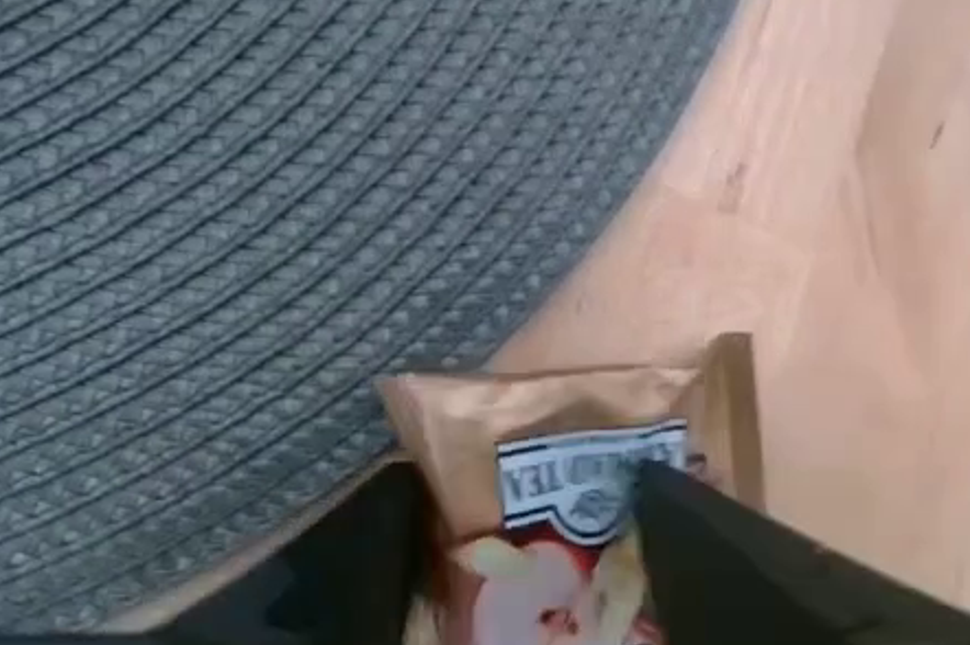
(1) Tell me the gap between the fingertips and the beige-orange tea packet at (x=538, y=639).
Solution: 2.2 cm, roughly.
